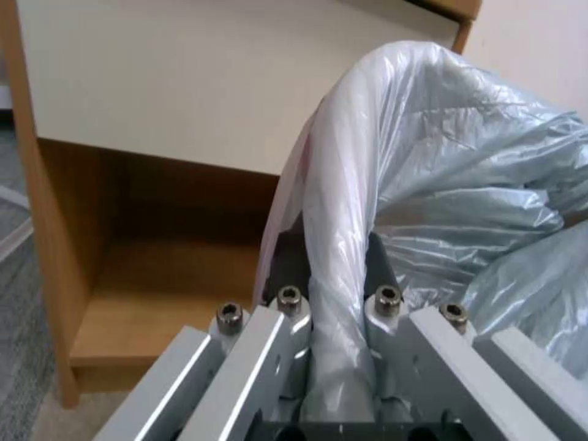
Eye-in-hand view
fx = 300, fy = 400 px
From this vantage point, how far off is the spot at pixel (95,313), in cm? It's 40.1 centimeters away.
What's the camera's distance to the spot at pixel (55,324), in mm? About 331 millimeters from the camera.
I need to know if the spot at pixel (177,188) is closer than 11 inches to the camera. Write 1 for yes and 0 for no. 0
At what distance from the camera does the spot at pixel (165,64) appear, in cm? Estimated at 24.5 centimeters.
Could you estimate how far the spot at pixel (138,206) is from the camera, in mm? The depth is 584 millimeters.
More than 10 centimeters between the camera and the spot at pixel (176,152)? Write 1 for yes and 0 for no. 1
